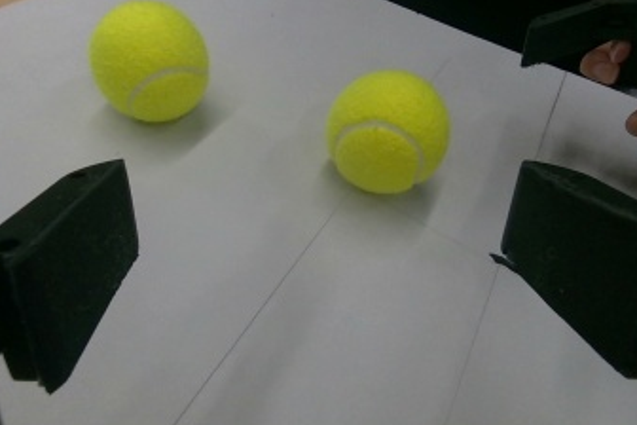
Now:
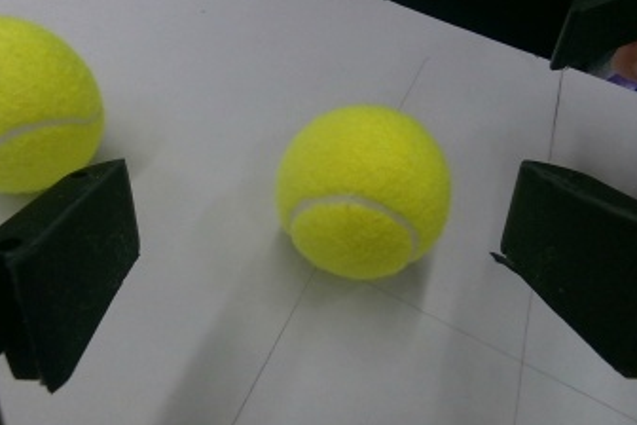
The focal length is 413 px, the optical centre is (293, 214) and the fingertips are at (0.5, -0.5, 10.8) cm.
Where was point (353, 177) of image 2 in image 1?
[380, 110]
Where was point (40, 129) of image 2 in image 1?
[177, 73]
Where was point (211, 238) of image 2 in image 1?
[276, 164]
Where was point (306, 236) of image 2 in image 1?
[346, 153]
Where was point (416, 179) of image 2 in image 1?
[422, 113]
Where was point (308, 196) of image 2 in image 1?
[349, 123]
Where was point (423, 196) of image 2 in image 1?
[427, 125]
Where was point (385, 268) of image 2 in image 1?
[400, 180]
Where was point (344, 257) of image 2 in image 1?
[370, 166]
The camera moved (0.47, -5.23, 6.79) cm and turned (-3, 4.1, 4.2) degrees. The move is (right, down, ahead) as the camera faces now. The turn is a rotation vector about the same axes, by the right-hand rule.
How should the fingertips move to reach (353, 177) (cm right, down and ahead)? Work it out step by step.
In image 1: (380, 110)
Lens distortion: small
Corrected for the turn = (380, 110) rotated by (3, -4.1, -4.2) degrees = (342, 83)
Parallax in y = 83 − 177 = -94 px
Pixels from centre = 83 − 214 = -131 px
Depth = (focal length × move down − pixels from centre × move ahead) ÷ parallax = (413 × (-5.23) − (-131) × 6.79) ÷ (-94) = (-2159.99 − (-889.49)) ÷ (-94) = -1270.5 ÷ (-94) = 13.5 cm
Right of the camera = (x − centre x) × depth ÷ focal length = (353 − 293) × 13.5 ÷ 413 = 2.0 cm
Down from the camera = (y − centre y) × depth ÷ focal length = (177 − 214) × 13.5 ÷ 413 = -1.2 cm
From the fingertips = (right, down, depth) − fingertips = (2.0, -1.2, 13.5) − (0.5, -0.5, 10.8) = (1.5, -0.7, 2.7) cm
Is that point where the fingertips would close? no
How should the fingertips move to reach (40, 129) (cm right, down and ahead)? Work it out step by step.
In image 1: (177, 73)
Lens distortion: small
Corrected for the turn = (177, 73) rotated by (3, -4.1, -4.2) degrees = (130, 55)
Parallax in x = 130 − 40 = 90 px
Pixels from centre = 130 − 293 = -163 px
Depth = (focal length × move right − pixels from centre × move ahead) ÷ parallax = (413 × 0.47 − (-163) × 6.79) ÷ 90 = (194.11 − (-1106.77)) ÷ 90 = 1300.88 ÷ 90 = 14.5 cm
Right of the camera = (x − centre x) × depth ÷ focal length = (40 − 293) × 14.5 ÷ 413 = -8.9 cm
Down from the camera = (y − centre y) × depth ÷ focal length = (129 − 214) × 14.5 ÷ 413 = -3.0 cm
From the fingertips = (right, down, depth) − fingertips = (-8.9, -3.0, 14.5) − (0.5, -0.5, 10.8) = (-9.4, -2.5, 3.7) cm
Is that point where the fingertips would close? no
